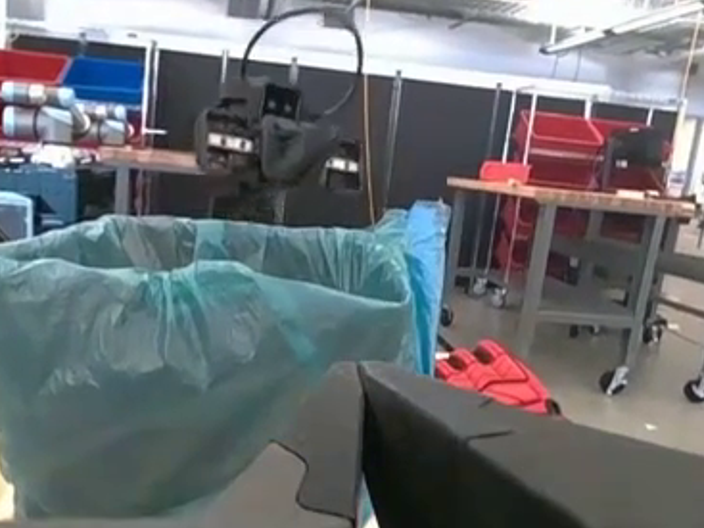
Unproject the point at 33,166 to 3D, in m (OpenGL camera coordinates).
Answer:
(-1.244, 0.383, -2.322)

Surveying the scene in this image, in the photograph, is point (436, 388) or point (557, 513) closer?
point (557, 513)

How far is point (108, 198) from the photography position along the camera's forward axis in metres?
2.570

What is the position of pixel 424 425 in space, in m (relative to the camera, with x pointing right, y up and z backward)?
(0.009, -0.020, -0.076)

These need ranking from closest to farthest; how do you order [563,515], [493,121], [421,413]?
[563,515]
[421,413]
[493,121]

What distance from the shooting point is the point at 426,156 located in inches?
197.50

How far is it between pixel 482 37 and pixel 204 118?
17.169 ft

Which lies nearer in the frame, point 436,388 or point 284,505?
point 284,505

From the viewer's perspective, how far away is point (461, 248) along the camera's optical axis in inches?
194.16

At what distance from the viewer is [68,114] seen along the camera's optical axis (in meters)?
2.468

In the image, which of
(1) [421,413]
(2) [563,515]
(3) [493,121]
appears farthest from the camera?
(3) [493,121]

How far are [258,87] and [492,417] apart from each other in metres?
0.582

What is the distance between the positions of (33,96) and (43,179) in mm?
383

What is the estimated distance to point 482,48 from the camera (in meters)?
5.342

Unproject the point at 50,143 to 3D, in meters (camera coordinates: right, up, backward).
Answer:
(-1.246, 0.501, -2.469)

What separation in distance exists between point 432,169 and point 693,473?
5.076 meters

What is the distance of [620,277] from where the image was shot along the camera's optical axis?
3.822 meters

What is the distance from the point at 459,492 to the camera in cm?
6.5

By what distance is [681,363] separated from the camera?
159.15 inches

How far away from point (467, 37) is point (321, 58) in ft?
4.200

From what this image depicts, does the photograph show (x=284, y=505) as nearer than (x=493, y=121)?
Yes

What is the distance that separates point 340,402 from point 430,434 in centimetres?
1.6

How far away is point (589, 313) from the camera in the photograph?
3564 mm
